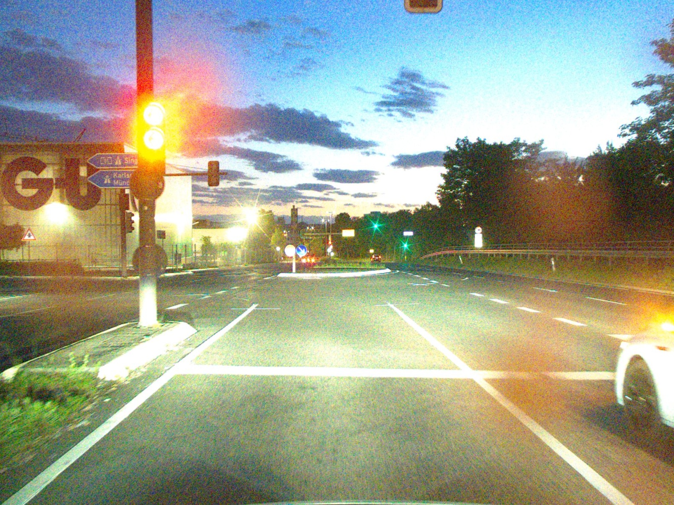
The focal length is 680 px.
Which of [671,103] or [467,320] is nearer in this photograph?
[467,320]

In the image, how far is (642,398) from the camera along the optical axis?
568cm

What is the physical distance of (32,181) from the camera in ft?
217

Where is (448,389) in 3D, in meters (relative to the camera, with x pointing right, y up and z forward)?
(1.21, -1.42, 7.40)

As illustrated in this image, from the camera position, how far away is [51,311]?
17.7m

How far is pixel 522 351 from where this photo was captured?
10295mm

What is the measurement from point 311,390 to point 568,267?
115 feet

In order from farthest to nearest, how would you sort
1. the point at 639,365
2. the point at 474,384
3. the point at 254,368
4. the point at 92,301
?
the point at 92,301, the point at 254,368, the point at 474,384, the point at 639,365

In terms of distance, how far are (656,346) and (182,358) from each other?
19.5 feet

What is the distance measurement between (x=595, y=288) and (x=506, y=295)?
6.78 m

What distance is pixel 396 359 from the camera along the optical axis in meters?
9.32

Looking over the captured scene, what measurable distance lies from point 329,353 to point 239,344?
1.60 meters

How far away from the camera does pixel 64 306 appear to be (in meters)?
19.8

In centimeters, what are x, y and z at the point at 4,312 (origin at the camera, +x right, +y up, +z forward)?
(-891, -154, 1832)

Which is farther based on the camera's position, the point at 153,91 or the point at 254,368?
the point at 153,91

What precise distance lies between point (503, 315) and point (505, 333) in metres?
3.73

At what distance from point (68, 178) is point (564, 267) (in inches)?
1896

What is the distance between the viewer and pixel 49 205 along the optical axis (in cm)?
6654

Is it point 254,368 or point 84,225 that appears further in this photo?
point 84,225

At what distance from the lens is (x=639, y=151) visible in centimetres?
3402

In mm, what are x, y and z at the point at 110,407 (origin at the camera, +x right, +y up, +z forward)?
(-2106, -1380, 6359)

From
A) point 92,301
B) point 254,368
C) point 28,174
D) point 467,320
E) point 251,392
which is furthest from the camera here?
point 28,174

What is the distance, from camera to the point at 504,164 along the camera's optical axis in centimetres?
6607
